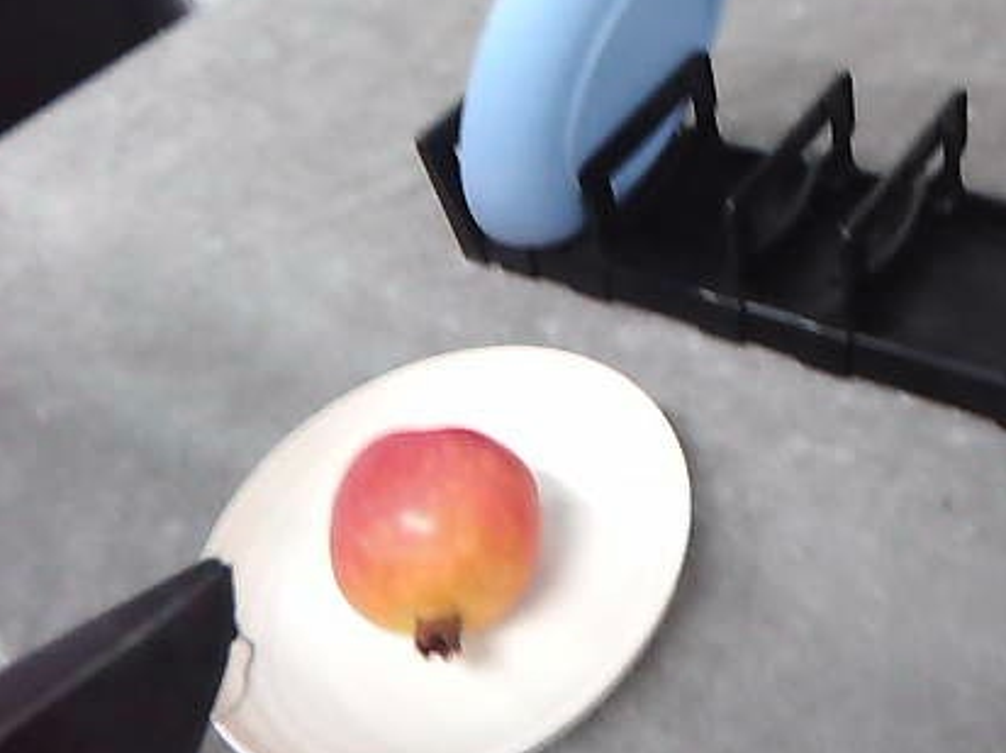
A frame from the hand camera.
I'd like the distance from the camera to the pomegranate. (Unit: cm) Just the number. 37.9
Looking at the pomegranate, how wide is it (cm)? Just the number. 7.7
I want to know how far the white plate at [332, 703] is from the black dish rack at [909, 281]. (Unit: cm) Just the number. 29.7
